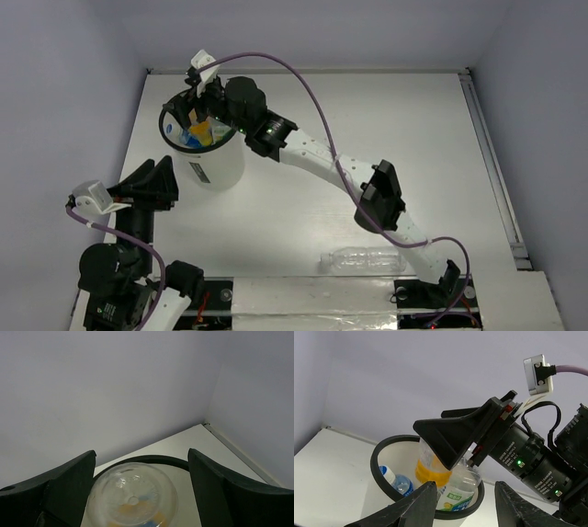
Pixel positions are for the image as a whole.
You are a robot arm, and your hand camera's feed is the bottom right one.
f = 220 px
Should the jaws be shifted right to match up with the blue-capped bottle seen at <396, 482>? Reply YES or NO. NO.
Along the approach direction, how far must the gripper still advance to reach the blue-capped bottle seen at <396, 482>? 12.3 centimetres.
